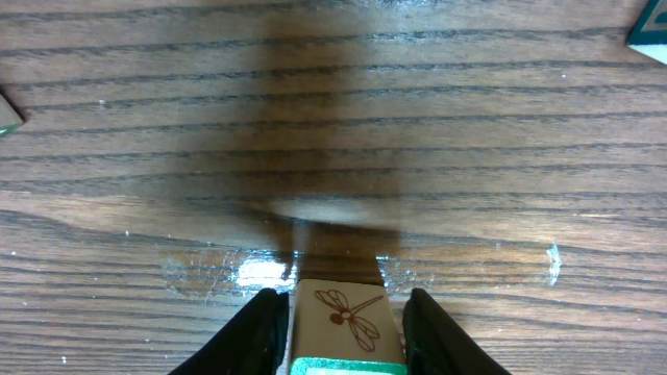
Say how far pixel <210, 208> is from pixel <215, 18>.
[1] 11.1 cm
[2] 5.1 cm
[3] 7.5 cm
2
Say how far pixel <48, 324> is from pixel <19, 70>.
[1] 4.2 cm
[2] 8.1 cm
2
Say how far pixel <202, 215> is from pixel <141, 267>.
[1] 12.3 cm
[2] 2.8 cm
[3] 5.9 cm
2
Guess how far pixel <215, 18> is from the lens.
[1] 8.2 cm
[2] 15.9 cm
1
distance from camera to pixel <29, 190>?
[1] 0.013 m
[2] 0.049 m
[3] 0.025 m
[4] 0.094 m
4
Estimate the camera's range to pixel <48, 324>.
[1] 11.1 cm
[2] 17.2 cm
1
